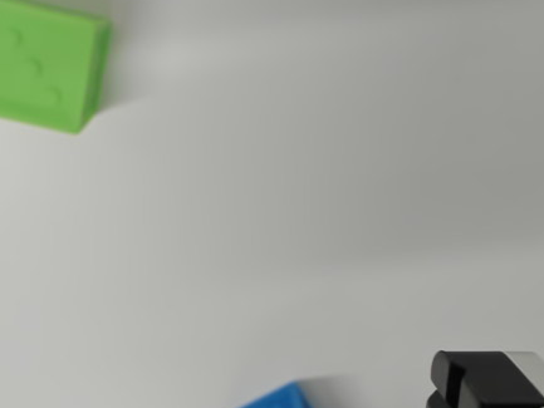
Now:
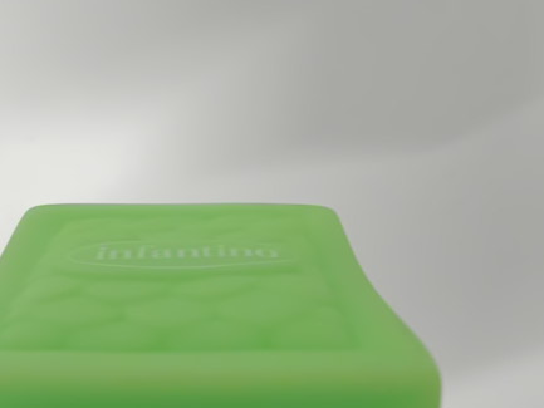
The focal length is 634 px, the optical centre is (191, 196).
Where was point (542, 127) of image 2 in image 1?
[273, 63]
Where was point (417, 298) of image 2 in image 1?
[188, 160]
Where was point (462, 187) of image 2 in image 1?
[223, 92]
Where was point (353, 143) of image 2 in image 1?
[161, 50]
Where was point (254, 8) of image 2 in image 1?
out of view
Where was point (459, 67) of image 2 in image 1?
[228, 14]
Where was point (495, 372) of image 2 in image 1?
[231, 220]
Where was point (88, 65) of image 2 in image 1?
out of view
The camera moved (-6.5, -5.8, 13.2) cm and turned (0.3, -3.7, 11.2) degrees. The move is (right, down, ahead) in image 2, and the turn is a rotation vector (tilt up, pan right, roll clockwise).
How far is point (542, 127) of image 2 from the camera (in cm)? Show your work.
Same point in image 1: (273, 63)
Lens distortion: small
Without the rotation = (273, 63) rotated by (-0.3, 3.7, -11.2) degrees = (287, 48)
Shift in x = 287 − 542 = -255 px
Pixels from centre = 287 − 191 = 96 px
Depth = (focal length × move right − pixels from centre × move ahead) ÷ shift = (634 × (-6.5) − 96 × 13.2) ÷ (-255) = (-4121 − 1267.2) ÷ (-255) = -5388.2 ÷ (-255) = 21.1 cm
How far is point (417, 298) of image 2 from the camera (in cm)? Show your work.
Same point in image 1: (188, 160)
Lens distortion: small
Without the rotation = (188, 160) rotated by (-0.3, 3.7, -11.2) degrees = (222, 161)
Shift in x = 222 − 417 = -195 px
Pixels from centre = 222 − 191 = 31 px
Depth = (focal length × move right − pixels from centre × move ahead) ÷ shift = (634 × (-6.5) − 31 × 13.2) ÷ (-195) = (-4121 − 409.2) ÷ (-195) = -4530.2 ÷ (-195) = 23.2 cm
